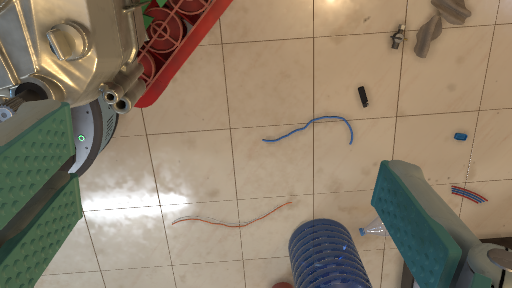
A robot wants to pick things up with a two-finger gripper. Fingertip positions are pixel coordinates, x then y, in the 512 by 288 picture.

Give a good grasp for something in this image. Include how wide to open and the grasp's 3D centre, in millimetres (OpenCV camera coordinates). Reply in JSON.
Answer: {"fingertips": [[411, 34], [435, 38]], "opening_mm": 86, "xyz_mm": [551, -353, 1285]}

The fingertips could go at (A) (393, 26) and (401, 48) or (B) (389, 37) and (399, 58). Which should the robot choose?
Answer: A

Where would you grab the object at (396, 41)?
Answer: [[386, 40], [407, 33]]

